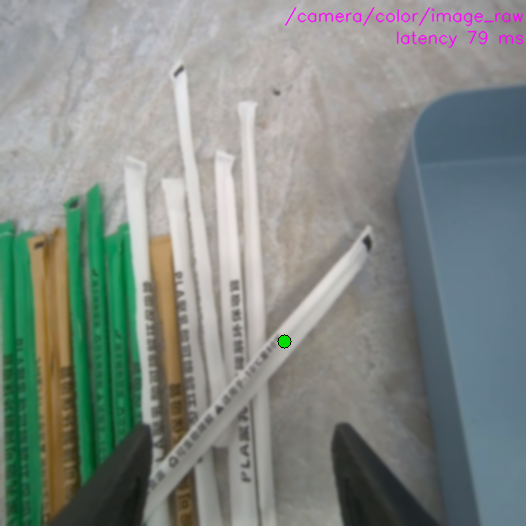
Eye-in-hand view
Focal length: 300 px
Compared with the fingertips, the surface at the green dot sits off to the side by 1.9 cm right.
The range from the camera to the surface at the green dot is 14.3 cm.
